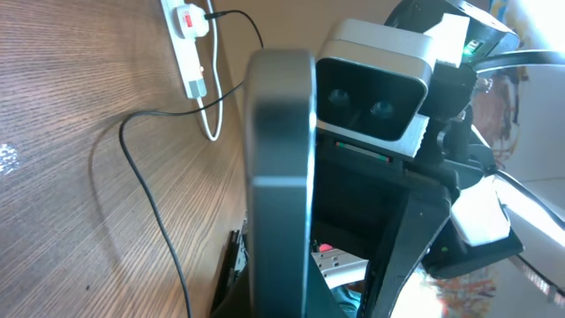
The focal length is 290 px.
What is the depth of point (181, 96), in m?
0.479
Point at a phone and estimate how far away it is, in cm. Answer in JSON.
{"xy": [282, 159], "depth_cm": 4.9}
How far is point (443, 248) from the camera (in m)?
0.406
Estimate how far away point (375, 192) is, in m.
0.146
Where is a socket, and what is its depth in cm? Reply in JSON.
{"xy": [188, 44], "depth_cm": 48.1}
